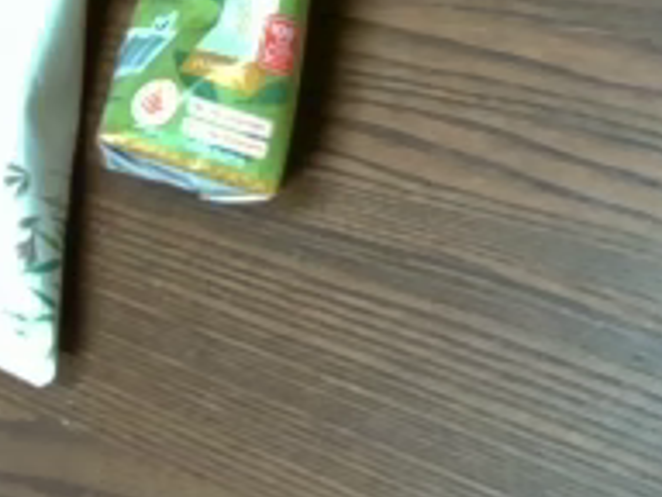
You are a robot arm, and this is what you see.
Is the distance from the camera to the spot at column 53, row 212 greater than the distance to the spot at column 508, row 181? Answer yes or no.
yes

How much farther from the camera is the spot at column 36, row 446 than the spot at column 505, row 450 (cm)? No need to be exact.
8

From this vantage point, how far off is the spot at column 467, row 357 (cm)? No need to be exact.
32

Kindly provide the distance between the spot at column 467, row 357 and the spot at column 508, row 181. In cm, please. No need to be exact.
5

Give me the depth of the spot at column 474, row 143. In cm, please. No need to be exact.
33

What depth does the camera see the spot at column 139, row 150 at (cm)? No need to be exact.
33

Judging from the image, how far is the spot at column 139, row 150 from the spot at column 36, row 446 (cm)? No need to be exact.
13

